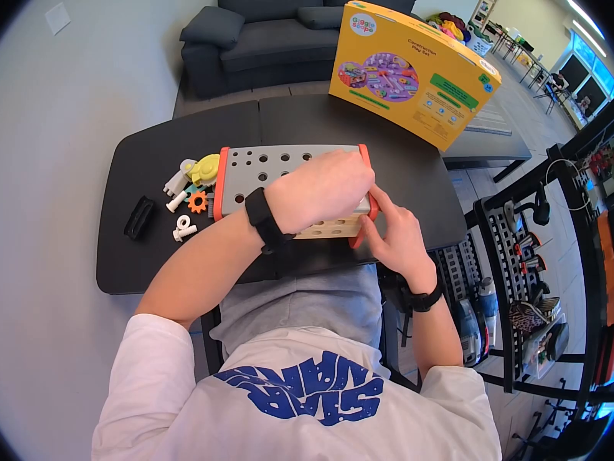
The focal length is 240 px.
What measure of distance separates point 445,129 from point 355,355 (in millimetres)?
608

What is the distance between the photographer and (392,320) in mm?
606

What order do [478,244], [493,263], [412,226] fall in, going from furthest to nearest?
[478,244] → [493,263] → [412,226]

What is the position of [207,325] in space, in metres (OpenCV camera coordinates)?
(-0.276, 0.263, 0.575)

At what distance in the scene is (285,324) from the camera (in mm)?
454

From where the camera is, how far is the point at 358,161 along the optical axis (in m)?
0.245

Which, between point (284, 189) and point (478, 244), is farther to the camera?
point (478, 244)

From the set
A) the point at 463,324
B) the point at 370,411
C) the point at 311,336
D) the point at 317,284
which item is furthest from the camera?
the point at 463,324

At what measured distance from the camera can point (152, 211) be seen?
46.0 centimetres

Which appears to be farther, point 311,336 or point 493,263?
point 493,263

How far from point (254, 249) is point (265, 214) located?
0.139 feet

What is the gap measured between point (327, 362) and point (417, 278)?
0.591ft

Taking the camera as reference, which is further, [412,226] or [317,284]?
[317,284]

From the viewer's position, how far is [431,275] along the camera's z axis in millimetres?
323

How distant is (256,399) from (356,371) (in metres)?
0.141

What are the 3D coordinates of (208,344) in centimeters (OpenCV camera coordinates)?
(-27.8, 32.0, 56.9)

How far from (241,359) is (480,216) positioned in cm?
96.7

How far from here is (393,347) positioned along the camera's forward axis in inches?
23.54

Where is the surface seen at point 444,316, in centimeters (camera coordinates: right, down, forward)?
(22.3, 13.9, 31.7)

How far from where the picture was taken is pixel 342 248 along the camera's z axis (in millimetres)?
489

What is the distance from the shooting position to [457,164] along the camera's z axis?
1122 mm

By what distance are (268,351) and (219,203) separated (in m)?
0.254

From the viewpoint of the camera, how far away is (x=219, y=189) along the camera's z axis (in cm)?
33.1
